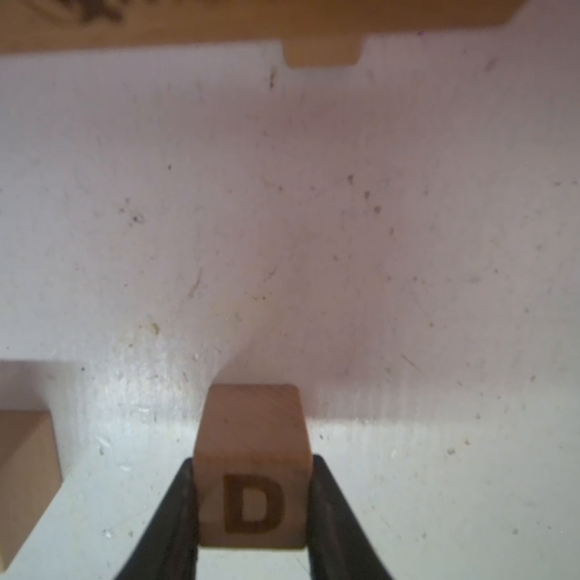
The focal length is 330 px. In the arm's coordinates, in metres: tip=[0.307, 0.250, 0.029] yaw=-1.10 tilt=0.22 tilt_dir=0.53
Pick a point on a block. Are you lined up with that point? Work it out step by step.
Block: at (251, 462)
Going straight down, the gripper lands at: (260, 475)
Gap right in the image ≈ -0.002 m
Gap up in the image ≈ 0.013 m
Image right, in the arm's axes = (cos(yaw), sin(yaw)) = (cos(-1.10), sin(-1.10)) = (0.454, -0.891)
Image up, in the arm's axes = (-sin(yaw), cos(yaw)) = (0.891, 0.454)
Move = gap right × image right + gap up × image up = -0.002 × (0.454, -0.891) + 0.013 × (0.891, 0.454) = (0.011, 0.008) m
Target = tip + move = (0.307, 0.250) + (0.011, 0.008) = (0.318, 0.258) m
Length of the move = √(0.011² + 0.008²) = 0.014 m
Lined up (within 0.02 m)? 0.014 < 0.02, so yes
